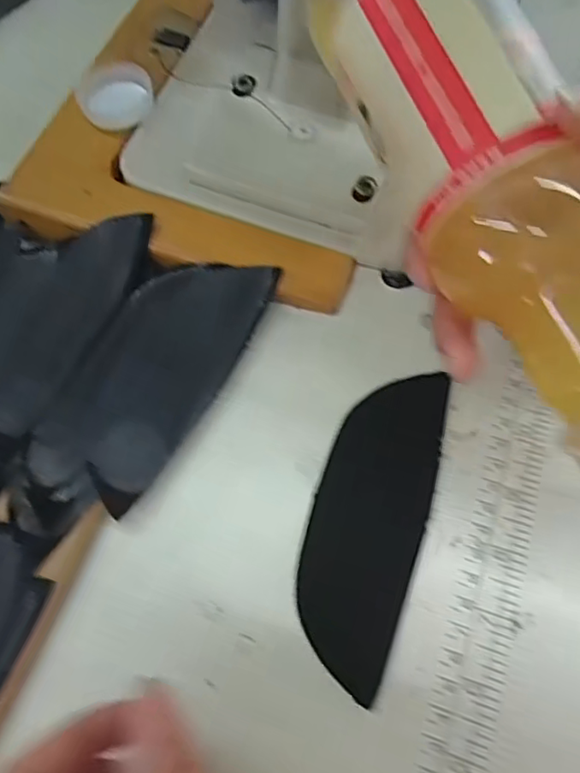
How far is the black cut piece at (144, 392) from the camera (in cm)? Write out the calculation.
Edge pixels: (279, 270), (107, 511)
Real size: about 13.8 cm
Size in the image = sqrt((279 - 107)^2 + (511 - 270)^2) = 296 px
Focal length: about 600 px
Distance = focal length * real size / size in the image = 600 * 13.8 / 296 = 28.0 cm
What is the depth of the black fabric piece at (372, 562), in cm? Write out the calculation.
Edge pixels: (443, 372), (351, 697)
Real size: about 14.2 cm
Size in the image = sqrt((443 - 351)^2 + (697 - 372)^2) = 338 px
Distance = focal length * real size / size in the image = 600 * 14.2 / 338 = 25.2 cm
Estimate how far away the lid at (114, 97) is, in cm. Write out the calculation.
Edge pixels: (75, 97), (154, 97)
Real size: about 4.4 cm
Size in the image = 154 - 75 = 79 px
Distance = focal length * real size / size in the image = 600 * 4.4 / 79 = 33.4 cm
